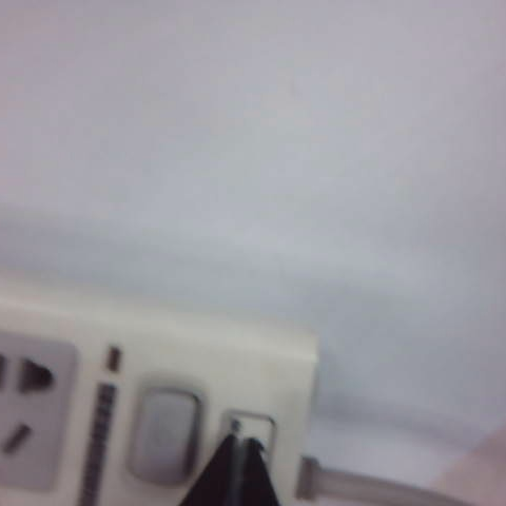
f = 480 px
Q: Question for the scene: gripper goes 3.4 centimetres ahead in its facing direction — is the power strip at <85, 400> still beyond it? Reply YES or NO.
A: NO
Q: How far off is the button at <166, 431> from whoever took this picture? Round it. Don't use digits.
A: eleven centimetres
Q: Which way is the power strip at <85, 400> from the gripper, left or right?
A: left
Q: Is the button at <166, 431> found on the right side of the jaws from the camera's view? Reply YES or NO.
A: NO
